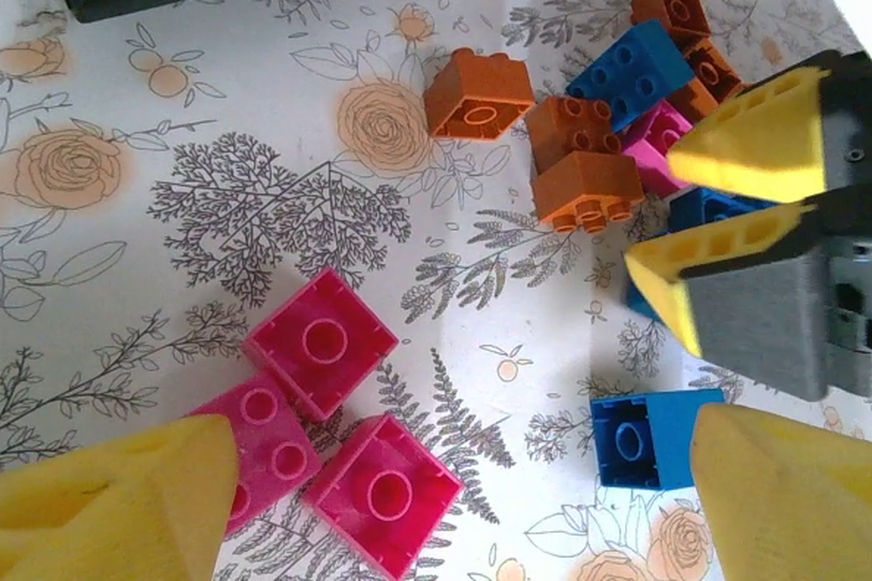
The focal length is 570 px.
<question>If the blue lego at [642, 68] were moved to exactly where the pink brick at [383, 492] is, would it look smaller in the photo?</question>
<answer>no</answer>
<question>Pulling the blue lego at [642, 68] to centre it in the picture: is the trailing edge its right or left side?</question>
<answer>right</answer>
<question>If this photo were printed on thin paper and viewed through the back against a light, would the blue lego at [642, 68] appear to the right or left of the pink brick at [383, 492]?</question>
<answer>left</answer>
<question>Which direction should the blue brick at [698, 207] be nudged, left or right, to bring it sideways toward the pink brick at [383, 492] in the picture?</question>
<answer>left</answer>
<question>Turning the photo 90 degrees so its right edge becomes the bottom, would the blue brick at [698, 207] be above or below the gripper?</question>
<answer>below</answer>
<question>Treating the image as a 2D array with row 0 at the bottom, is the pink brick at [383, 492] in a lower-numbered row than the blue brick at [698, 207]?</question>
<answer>yes</answer>
